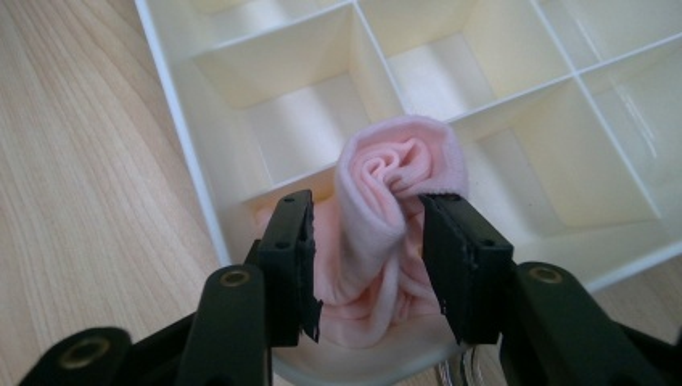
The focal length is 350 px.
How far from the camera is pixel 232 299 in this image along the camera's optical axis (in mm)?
61

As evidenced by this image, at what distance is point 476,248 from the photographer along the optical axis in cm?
6.9

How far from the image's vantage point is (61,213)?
164 mm

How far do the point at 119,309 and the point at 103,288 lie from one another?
0.041 ft

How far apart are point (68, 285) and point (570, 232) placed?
22.7 centimetres

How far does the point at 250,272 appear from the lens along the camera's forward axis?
6.8 centimetres

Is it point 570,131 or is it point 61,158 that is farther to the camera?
point 61,158

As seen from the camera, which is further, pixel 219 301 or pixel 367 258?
pixel 367 258

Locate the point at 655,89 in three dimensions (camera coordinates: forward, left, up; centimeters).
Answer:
(15.9, -14.5, 4.8)

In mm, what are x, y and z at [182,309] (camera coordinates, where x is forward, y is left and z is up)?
(156, 70, -52)

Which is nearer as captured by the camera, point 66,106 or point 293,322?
point 293,322

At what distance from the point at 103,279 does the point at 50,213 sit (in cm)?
4.2

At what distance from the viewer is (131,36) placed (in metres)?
0.183

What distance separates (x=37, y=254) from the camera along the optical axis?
16.0 centimetres

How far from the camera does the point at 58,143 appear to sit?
0.560ft

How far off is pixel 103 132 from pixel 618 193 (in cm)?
22.6

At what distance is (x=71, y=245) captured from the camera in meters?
0.161

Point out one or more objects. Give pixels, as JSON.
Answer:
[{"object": "rolled pink cloth", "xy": [386, 224]}]
